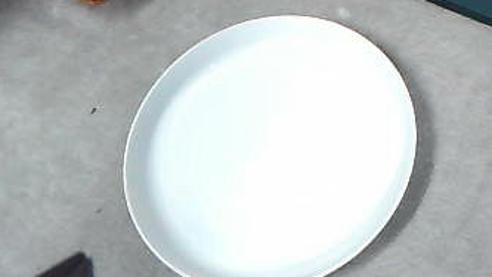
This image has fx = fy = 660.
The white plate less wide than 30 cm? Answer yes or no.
Yes.

